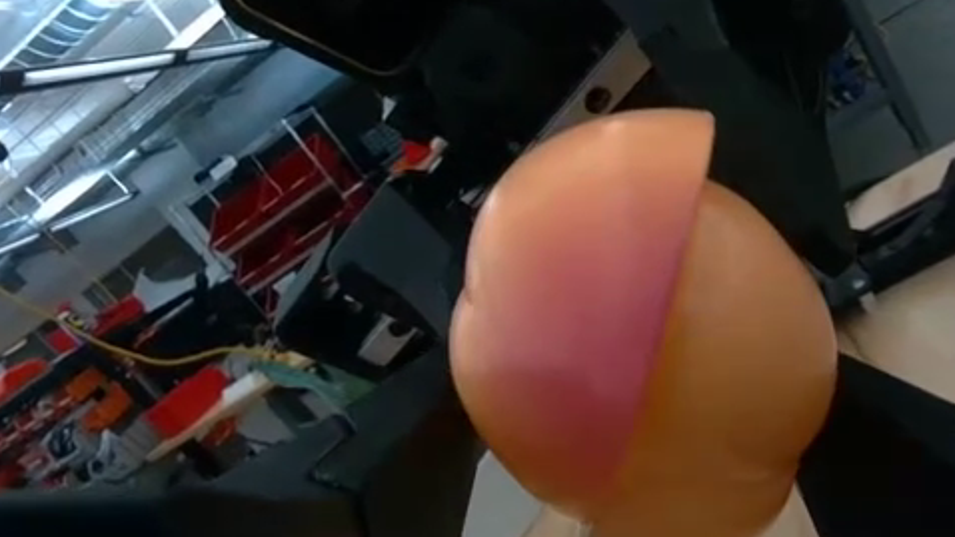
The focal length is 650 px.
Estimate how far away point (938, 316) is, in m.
0.463
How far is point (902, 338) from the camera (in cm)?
46.7
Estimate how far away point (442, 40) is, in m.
0.153
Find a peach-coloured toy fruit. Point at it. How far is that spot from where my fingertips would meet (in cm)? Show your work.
Where the fingertips would meet: at (633, 368), depth ≈ 11.0 cm
Peach-coloured toy fruit: at (642, 336), depth ≈ 7.0 cm
Forward = object depth − fingertip depth = 7.0 − 11.0 = -4.0 cm
Right of the fingertips ≈ -0.3 cm
Down from the fingertips ≈ -1.0 cm
Distance = √(forward² + right² + down²) = √((-4.0)² + (-0.3)² + (-1.0)²) = 4.1 cm
